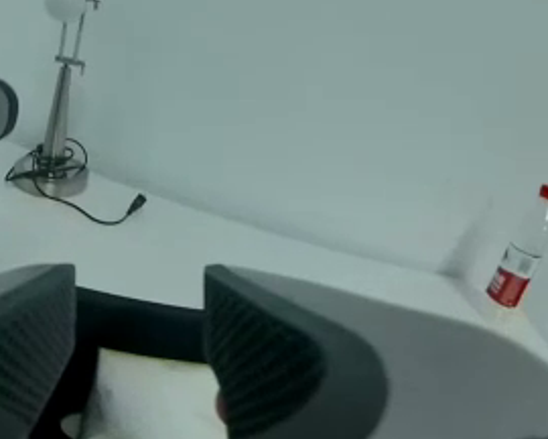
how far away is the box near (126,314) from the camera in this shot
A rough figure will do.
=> 22 centimeters
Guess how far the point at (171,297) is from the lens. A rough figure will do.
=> 38 centimeters
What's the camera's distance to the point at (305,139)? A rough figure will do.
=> 56 centimeters
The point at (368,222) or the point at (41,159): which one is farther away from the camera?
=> The point at (368,222)
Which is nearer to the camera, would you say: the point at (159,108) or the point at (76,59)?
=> The point at (76,59)
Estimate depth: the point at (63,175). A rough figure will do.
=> 46 centimeters
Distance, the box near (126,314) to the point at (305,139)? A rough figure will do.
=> 44 centimeters
